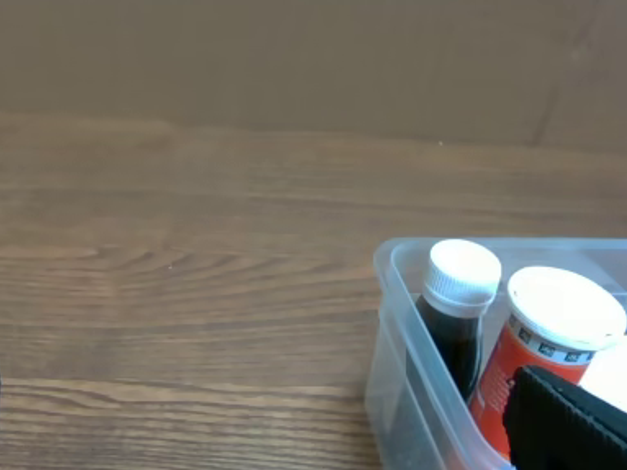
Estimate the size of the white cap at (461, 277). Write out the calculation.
Real size ≈ 3.2 cm
Opposite edges: (454, 314), (469, 242)
Size in the image = √((469 - 454)² + (314 - 242)²) = 74 px
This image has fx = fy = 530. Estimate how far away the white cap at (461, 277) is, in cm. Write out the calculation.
Distance from the camera = focal length × real size / size in the image = 530 × 3.2 / 74 = 22.9 cm
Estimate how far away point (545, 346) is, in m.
0.158
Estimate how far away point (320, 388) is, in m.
0.301
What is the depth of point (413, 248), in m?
0.257
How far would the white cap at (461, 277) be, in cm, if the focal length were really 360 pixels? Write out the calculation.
Distance from the camera = focal length × real size / size in the image = 360 × 3.2 / 74 = 15.6 cm
